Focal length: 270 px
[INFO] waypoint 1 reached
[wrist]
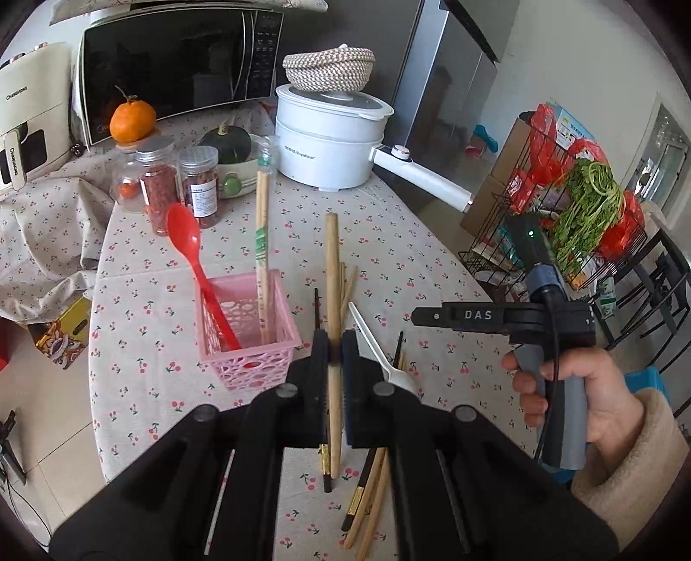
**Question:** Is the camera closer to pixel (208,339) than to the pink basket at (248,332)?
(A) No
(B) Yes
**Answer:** B

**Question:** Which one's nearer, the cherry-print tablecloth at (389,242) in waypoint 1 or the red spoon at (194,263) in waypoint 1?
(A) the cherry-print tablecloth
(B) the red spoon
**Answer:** B

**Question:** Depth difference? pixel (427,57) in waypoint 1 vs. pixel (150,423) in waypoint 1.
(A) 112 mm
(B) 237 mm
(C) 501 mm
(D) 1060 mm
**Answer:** B

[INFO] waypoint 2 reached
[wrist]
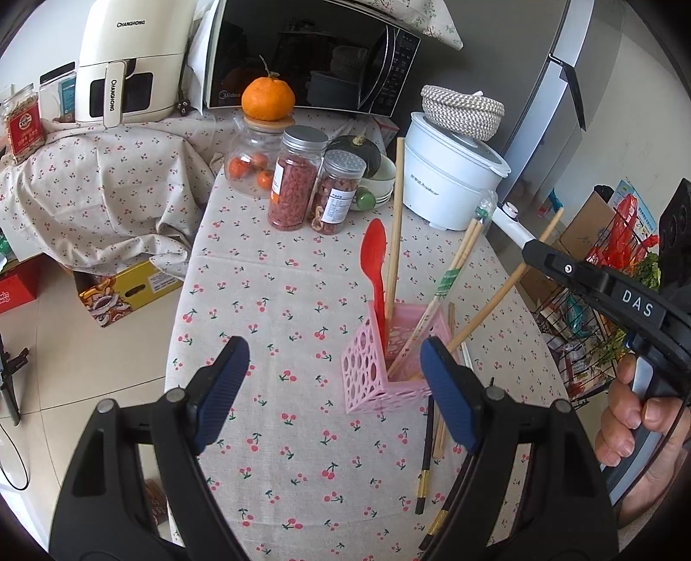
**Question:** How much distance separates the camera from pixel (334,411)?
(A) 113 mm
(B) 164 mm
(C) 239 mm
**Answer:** C

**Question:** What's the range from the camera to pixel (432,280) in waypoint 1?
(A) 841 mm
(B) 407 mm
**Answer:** B

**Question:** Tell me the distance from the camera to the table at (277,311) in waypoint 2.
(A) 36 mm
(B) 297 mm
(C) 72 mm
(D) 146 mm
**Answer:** B

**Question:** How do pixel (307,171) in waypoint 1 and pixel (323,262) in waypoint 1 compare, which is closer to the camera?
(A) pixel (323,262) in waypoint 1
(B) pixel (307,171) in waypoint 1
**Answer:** A

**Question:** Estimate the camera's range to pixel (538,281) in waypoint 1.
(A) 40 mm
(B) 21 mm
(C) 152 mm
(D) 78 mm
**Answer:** C

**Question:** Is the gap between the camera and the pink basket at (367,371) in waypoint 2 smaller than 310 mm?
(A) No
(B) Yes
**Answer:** B

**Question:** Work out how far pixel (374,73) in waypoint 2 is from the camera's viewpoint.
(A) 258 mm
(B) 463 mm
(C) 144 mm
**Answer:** B

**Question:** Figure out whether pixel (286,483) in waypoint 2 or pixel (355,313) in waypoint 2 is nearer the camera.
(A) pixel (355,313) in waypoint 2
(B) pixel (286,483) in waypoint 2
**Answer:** B

